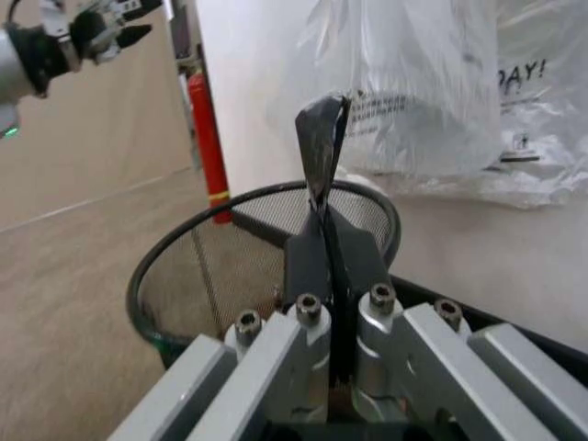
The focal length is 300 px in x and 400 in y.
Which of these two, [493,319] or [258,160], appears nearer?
[493,319]

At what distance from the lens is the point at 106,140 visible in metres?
1.951

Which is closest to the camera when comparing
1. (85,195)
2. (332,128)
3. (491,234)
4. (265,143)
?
(332,128)

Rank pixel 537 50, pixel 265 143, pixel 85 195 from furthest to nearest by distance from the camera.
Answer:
pixel 85 195 → pixel 265 143 → pixel 537 50

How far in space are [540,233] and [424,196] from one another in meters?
0.149

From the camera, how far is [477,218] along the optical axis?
1.375ft

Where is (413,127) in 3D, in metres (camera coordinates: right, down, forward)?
(0.173, -0.103, 0.421)

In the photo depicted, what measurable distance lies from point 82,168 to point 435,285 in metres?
2.170

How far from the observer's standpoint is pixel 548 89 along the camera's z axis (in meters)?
0.323

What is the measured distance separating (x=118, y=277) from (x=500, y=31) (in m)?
1.060

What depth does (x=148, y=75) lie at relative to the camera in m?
2.004

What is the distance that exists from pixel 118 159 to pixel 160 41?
0.665 m

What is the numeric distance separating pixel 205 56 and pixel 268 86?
359 mm

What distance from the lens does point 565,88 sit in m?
0.314

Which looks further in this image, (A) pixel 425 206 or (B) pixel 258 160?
(B) pixel 258 160

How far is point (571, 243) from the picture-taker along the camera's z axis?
350 millimetres

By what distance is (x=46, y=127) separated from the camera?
1.802 meters

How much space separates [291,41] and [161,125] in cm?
175.5

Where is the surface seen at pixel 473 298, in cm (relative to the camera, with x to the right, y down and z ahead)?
(28.3, 8.6, 46.1)

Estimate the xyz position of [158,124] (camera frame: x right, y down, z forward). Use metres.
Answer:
(-0.941, -0.530, 2.100)

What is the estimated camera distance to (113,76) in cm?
189.8

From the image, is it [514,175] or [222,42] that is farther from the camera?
[222,42]

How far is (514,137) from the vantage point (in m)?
0.353
